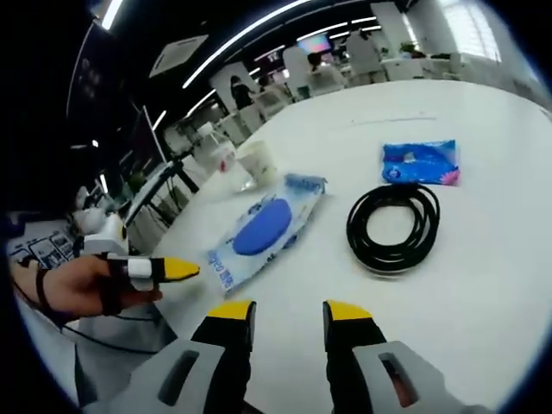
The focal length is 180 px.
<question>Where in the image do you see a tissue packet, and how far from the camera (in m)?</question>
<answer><420, 161>, 0.213 metres</answer>
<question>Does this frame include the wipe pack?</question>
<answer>Yep.</answer>
